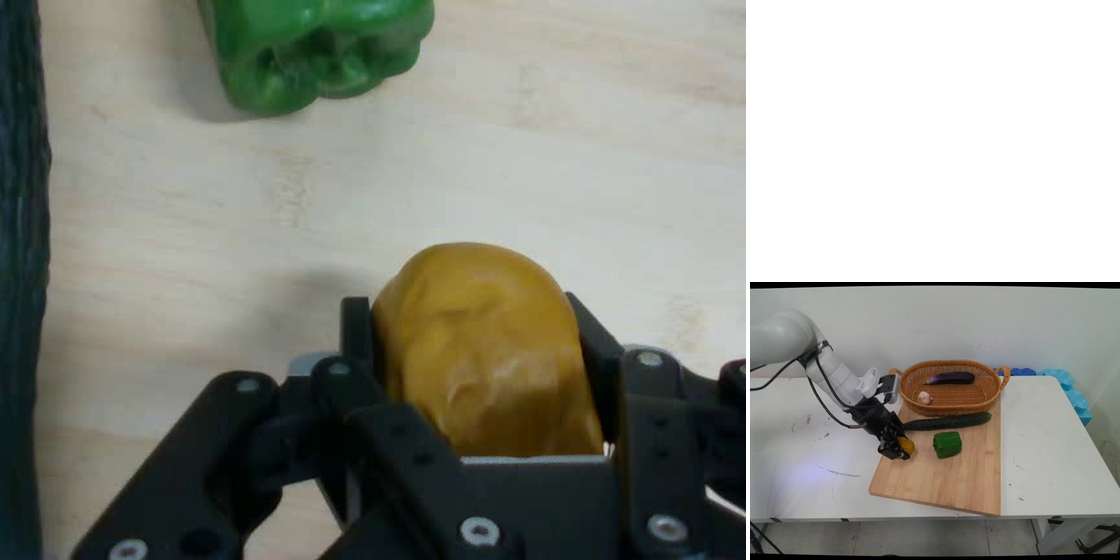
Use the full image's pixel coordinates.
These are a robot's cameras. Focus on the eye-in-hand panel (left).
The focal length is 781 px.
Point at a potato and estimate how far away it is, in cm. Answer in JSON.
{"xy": [489, 347], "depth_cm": 15.4}
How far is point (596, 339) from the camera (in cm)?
16.3
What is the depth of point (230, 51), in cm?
20.2
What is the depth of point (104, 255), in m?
0.235
